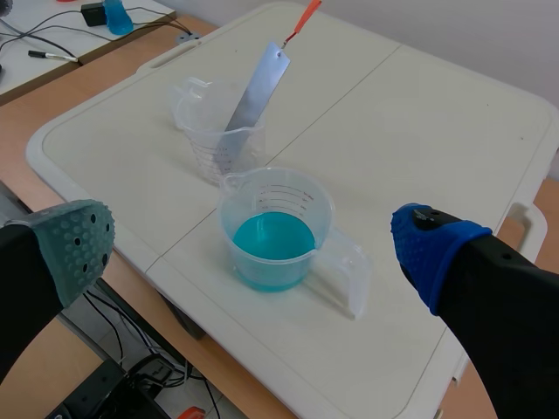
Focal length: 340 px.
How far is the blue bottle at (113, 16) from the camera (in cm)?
92.3
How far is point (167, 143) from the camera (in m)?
0.436
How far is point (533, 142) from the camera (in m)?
0.454
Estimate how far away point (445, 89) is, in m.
0.514
